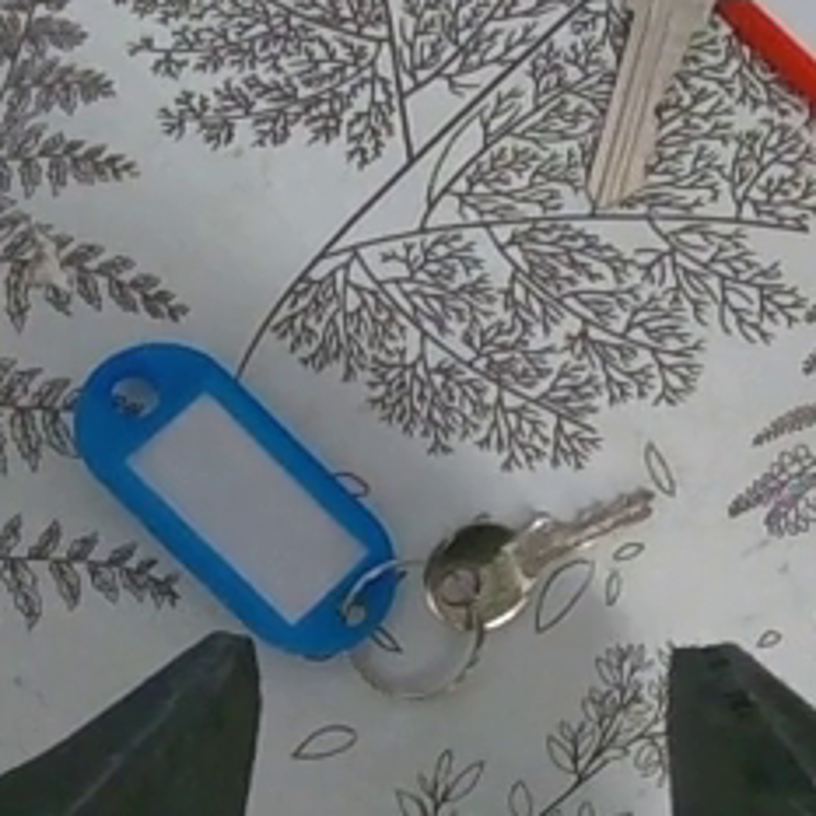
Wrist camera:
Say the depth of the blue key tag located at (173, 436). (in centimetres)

17.6 cm

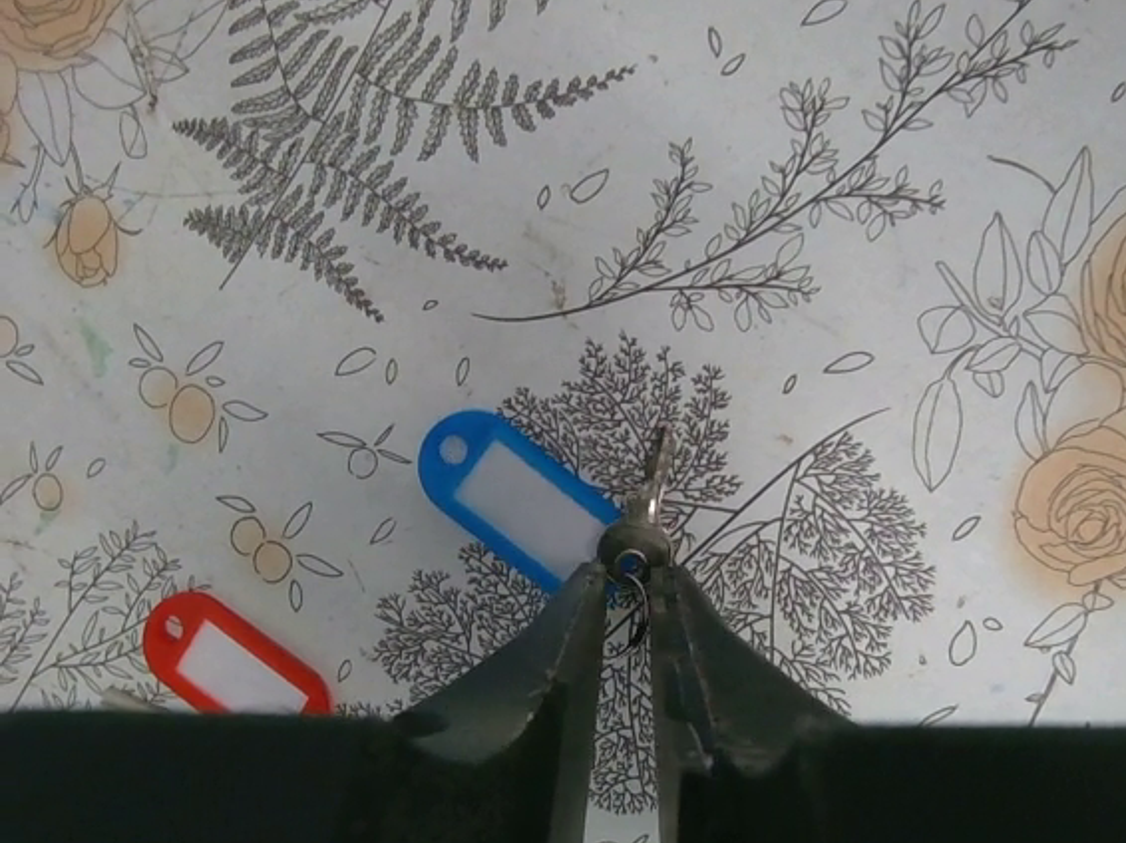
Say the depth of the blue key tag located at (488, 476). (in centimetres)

15.7 cm

